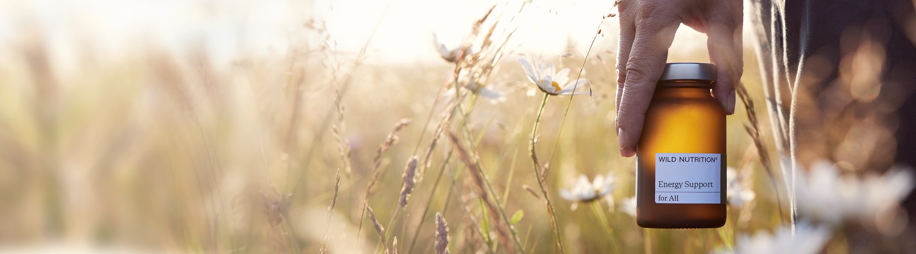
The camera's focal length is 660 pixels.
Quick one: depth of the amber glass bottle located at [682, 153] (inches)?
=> 15.9 inches
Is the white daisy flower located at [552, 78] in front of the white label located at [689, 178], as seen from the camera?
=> nope
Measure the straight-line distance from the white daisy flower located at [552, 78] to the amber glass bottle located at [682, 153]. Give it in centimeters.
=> 11.3 centimeters
